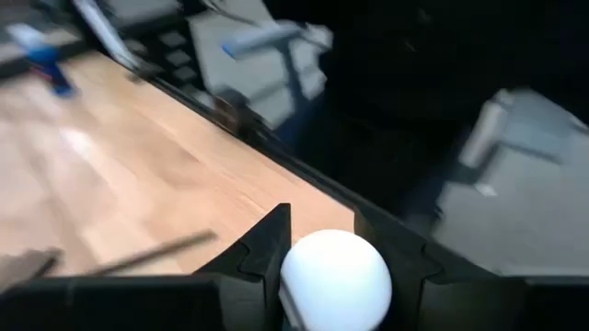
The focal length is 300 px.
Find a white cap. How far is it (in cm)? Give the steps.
Pixel: (336, 288)
Edge pixels: (282, 280), (390, 280)
Span in pixels = 390 - 282 = 108 px
Physical span ≈ 2.7 cm
Distance = focal length × physical span / span in pixels = 300 × 2.7 / 108 = 7.5 cm
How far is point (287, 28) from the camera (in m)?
0.758
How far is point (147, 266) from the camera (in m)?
0.266
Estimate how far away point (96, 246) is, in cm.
28.2
